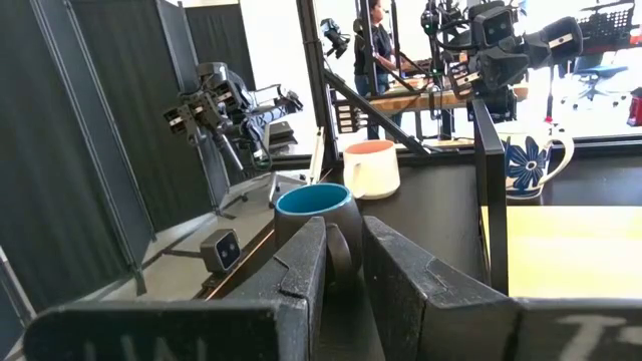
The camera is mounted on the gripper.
(1) If a wipe transition reveals the image starting from the left edge, is the gripper revealed after or before the blue-flowered mug?
Solution: Before
(2) Would the blue-flowered mug mostly fit inside a crop of the image's right half?
Solution: Yes
(3) Is the cup in the direction the gripper goes when it moves left in the camera image?
Solution: No
